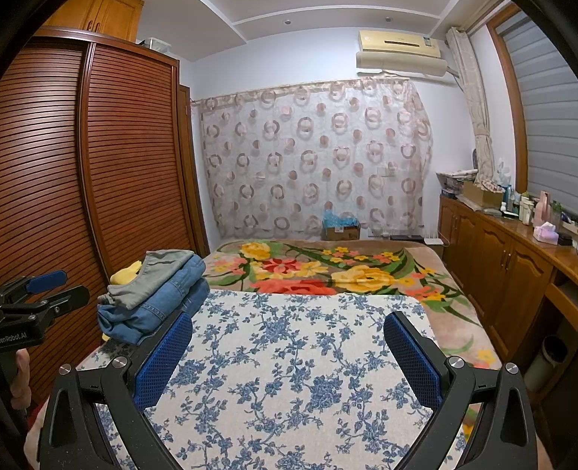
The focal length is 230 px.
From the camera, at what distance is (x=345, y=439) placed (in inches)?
7.70

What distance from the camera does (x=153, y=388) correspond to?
0.217 ft

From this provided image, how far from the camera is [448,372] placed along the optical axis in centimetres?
6.0

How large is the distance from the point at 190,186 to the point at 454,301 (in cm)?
160.4

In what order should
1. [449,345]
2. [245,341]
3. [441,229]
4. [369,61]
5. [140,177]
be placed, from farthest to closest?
[441,229]
[369,61]
[140,177]
[449,345]
[245,341]

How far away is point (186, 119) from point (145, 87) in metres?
1.137

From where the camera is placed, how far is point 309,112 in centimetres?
190.1

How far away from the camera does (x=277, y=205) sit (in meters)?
2.213

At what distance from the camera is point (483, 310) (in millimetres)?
1070

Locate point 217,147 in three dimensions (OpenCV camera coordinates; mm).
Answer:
(-702, -879, 2168)

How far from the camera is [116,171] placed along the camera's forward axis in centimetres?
83.4

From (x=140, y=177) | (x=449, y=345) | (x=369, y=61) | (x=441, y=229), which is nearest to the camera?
(x=449, y=345)

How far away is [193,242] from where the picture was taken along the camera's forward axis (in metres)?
1.444

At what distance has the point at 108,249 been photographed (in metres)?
0.794

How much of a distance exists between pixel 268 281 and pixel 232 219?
1428mm

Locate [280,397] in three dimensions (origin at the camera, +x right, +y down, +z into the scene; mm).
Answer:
(-11, 224, 271)

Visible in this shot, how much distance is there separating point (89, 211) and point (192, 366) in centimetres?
79.3

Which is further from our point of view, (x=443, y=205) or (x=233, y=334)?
(x=443, y=205)

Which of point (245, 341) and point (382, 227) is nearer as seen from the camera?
point (245, 341)

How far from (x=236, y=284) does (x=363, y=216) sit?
4.647 feet

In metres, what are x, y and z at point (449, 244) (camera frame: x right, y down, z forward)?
(1.383, 0.060, 1.696)

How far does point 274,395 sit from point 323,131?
2.034 metres
